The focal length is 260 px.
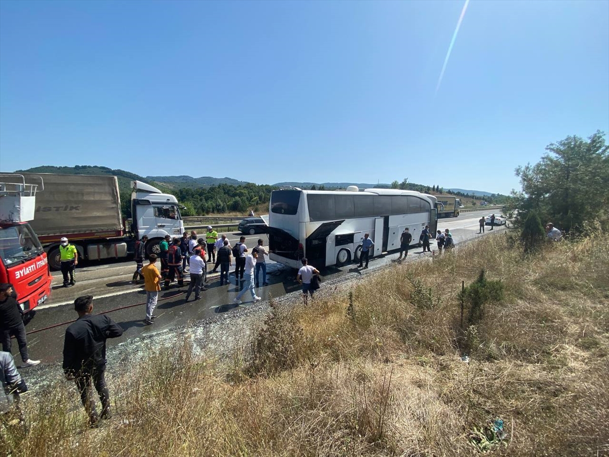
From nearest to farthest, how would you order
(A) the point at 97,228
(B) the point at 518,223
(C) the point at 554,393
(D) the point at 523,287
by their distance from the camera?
(C) the point at 554,393
(D) the point at 523,287
(A) the point at 97,228
(B) the point at 518,223

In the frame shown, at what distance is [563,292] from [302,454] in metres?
6.92

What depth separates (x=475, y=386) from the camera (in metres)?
3.18

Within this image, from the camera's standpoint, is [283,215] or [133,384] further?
[283,215]

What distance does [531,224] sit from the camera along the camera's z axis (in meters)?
10.5

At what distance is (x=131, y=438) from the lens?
2.26 meters

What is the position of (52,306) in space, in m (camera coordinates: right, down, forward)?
(-6.93, 2.16, 7.22)

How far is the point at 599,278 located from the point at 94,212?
1737 centimetres

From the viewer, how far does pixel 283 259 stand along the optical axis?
433 inches

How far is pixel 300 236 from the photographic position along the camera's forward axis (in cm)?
995

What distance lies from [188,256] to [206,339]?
679 centimetres

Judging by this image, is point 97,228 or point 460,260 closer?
point 460,260

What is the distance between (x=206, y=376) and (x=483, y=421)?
3317 mm

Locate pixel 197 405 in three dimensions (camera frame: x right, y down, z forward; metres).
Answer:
(-1.15, 1.90, 2.82)

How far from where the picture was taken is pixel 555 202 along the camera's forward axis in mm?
13070

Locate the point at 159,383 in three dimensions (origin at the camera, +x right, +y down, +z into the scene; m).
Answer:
(-1.75, 1.87, 3.18)

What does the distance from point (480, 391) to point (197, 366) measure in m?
3.75

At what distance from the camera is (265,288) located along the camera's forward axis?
925cm

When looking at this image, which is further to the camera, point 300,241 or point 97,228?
point 97,228

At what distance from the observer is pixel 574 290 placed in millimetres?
6043

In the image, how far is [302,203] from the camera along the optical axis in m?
9.91

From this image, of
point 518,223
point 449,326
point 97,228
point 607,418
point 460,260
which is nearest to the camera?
point 607,418

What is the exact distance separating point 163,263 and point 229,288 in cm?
271
